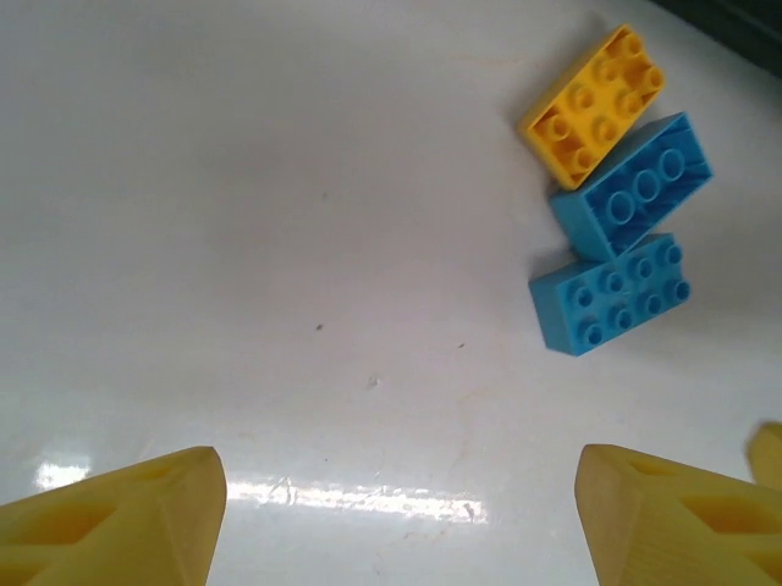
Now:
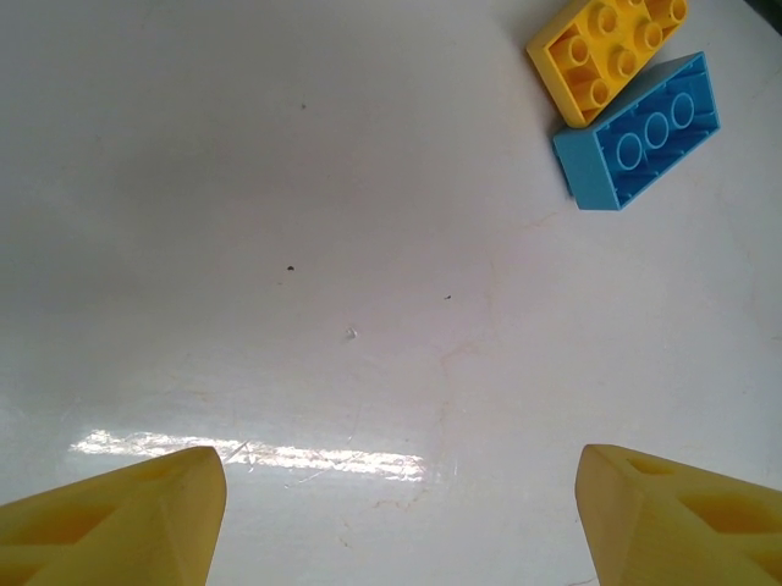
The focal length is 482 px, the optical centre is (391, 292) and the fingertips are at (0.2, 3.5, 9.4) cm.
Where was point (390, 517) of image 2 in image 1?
[419, 548]
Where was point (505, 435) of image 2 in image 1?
[525, 472]
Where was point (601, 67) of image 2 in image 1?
[585, 136]
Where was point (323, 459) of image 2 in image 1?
[354, 493]
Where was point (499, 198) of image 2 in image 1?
[502, 257]
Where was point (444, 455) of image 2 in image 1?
[466, 491]
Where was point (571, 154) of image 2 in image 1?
[566, 214]
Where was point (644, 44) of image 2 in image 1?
[625, 112]
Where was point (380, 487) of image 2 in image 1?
[408, 520]
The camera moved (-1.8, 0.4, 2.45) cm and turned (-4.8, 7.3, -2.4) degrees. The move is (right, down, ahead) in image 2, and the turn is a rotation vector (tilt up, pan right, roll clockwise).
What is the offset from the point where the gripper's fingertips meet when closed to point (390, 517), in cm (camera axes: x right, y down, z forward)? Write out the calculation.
Same point in image 1: (419, 548)
Lens distortion: small
Corrected for the turn = (419, 548) rotated by (4.8, -7.3, 2.4) degrees = (348, 498)
Shift in x = 348 - 390 = -42 px
Pixels from centre = 348 - 391 = -43 px
Depth = (focal length × move right - pixels from centre × move ahead) / shift = (482 × (-1.8) - (-43) × 2.45) / (-42) = (-867.6 - (-105.35)) / (-42) = -762.25 / (-42) = 18.1 cm
Right of the camera = (x - centre x) × depth / focal length = (390 - 391) × 18.1 / 482 = 0.0 cm
Down from the camera = (y - centre y) × depth / focal length = (517 - 292) × 18.1 / 482 = 8.4 cm
Offset = (right, down, depth) - fingertips = (0.0, 8.4, 18.1) - (0.2, 3.5, 9.4) = (-0.2, 4.9, 8.7) cm
Is that point where the fingertips would close? no
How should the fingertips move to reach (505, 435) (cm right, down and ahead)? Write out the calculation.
Same point in image 1: (525, 472)
Lens distortion: small
Corrected for the turn = (525, 472) rotated by (4.8, -7.3, 2.4) degrees = (452, 427)
Shift in x = 452 - 505 = -53 px
Pixels from centre = 452 - 391 = 61 px
Depth = (focal length × move right - pixels from centre × move ahead) / shift = (482 × (-1.8) - 61 × 2.45) / (-53) = (-867.6 - 149.45) / (-53) = -1017.05 / (-53) = 19.2 cm
Right of the camera = (x - centre x) × depth / focal length = (505 - 391) × 19.2 / 482 = 4.5 cm
Down from the camera = (y - centre y) × depth / focal length = (435 - 292) × 19.2 / 482 = 5.7 cm
Offset = (right, down, depth) - fingertips = (4.5, 5.7, 19.2) - (0.2, 3.5, 9.4) = (4.3, 2.2, 9.8) cm
Is that point where the fingertips would close? no
